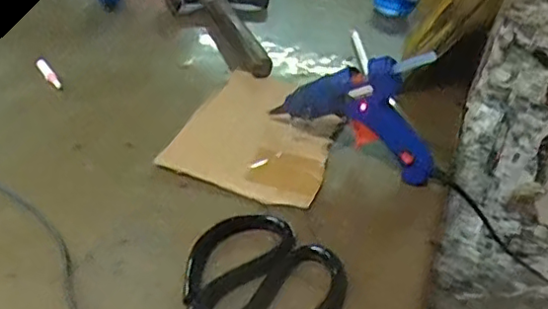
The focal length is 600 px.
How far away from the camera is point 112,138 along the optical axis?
0.503 metres

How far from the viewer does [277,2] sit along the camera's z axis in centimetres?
73.1

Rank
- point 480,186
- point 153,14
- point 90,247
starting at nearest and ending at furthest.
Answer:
point 90,247, point 480,186, point 153,14

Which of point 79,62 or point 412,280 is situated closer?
point 412,280

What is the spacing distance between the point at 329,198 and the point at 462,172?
0.194 meters

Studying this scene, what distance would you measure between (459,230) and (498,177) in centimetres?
7.1

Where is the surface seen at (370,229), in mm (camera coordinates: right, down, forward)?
(72, 56, 446)

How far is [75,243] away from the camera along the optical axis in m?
0.410

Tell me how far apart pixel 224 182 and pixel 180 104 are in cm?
11.3

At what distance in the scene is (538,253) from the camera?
548 millimetres

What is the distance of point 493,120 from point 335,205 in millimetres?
197

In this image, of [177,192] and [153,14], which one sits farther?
[153,14]

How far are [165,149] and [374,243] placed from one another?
0.185m

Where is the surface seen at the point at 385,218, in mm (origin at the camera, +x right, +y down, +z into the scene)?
(86, 49, 458)

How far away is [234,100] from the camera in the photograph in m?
0.556

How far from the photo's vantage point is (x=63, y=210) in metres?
0.433

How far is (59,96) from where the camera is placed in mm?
542

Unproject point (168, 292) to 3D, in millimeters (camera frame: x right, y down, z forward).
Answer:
(-67, 87, 378)

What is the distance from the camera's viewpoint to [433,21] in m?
0.608

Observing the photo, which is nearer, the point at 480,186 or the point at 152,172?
the point at 152,172

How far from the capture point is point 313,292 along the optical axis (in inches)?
15.19

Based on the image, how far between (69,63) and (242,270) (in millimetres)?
308

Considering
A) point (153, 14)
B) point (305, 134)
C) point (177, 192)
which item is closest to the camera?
point (177, 192)
